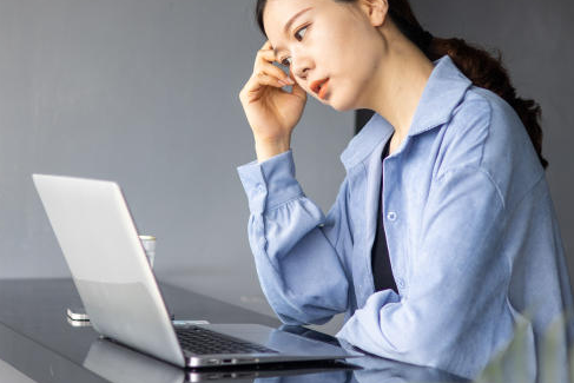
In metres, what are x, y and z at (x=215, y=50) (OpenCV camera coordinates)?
(-0.16, -0.32, 2.66)

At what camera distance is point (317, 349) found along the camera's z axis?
5.20 feet

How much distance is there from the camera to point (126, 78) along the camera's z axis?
2585 millimetres

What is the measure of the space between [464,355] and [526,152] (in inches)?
12.6

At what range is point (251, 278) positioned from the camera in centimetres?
273

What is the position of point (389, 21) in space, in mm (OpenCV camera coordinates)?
(170, -282, 1930)

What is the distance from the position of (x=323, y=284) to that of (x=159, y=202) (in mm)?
747

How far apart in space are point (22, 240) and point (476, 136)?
1.20 meters

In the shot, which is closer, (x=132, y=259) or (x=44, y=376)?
(x=132, y=259)

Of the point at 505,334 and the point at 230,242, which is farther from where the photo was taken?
the point at 230,242

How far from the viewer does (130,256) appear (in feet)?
4.55

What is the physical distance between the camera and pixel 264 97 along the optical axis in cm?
212

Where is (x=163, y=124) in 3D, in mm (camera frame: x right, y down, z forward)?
(-277, -151, 2623)

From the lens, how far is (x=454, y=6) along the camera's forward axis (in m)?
3.30

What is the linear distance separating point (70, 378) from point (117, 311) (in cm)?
11

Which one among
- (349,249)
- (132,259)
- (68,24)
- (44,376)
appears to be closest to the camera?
(132,259)

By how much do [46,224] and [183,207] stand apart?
308 millimetres

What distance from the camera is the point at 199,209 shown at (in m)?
2.67

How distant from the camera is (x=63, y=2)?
2.52m

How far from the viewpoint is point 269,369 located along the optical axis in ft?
4.84

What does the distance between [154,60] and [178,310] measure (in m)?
0.71

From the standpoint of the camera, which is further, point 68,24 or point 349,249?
point 68,24

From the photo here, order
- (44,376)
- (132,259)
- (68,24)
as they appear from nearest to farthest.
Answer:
(132,259)
(44,376)
(68,24)
